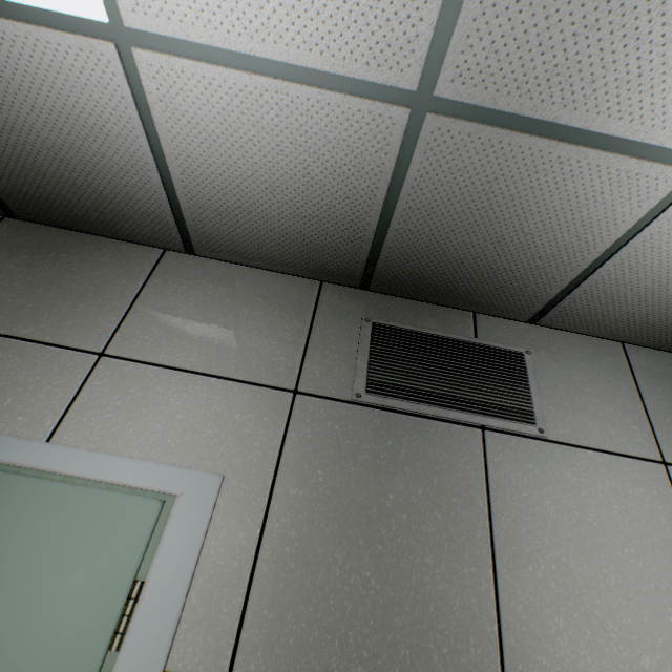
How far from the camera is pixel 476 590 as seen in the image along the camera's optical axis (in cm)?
128

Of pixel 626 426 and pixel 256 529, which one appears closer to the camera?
pixel 256 529

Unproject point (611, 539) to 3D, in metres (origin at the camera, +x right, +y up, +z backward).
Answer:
(1.18, -0.87, -1.43)

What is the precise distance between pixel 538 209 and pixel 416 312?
771 mm

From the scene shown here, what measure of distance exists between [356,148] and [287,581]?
1.62 metres

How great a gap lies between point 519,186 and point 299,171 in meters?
0.87

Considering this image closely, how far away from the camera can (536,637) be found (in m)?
1.22

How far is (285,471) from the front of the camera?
4.61 feet

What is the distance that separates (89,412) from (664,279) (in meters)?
2.65

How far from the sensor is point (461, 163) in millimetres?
1261

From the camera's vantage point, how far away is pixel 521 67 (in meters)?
1.00

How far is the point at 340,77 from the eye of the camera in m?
1.10

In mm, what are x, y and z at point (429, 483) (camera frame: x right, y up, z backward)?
(407, -639, -1456)

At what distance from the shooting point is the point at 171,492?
4.24ft

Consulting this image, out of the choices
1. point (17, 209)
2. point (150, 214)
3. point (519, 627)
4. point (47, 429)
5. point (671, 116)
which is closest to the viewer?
point (671, 116)

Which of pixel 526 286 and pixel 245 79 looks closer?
pixel 245 79

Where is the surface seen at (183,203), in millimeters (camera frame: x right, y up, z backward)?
(-734, 639, -1615)

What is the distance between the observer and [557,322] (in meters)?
1.93

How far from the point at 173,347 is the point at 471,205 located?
58.9 inches

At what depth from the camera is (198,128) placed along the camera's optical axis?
4.26ft

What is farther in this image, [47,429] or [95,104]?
[47,429]

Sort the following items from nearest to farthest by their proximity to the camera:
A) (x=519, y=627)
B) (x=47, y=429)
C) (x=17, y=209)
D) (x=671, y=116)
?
1. (x=671, y=116)
2. (x=519, y=627)
3. (x=47, y=429)
4. (x=17, y=209)

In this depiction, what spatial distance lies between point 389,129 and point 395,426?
1.22 m
